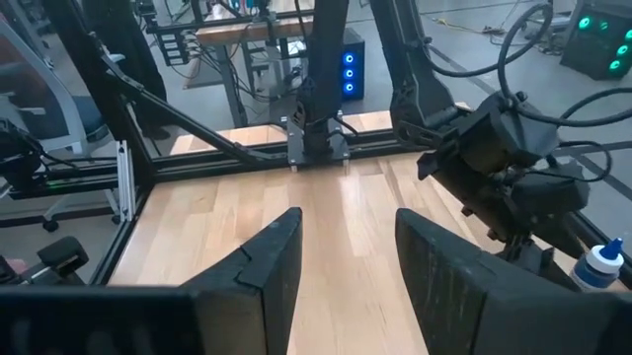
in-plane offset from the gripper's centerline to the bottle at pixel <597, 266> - Right by 30 centimeters, then down by 16 centimeters
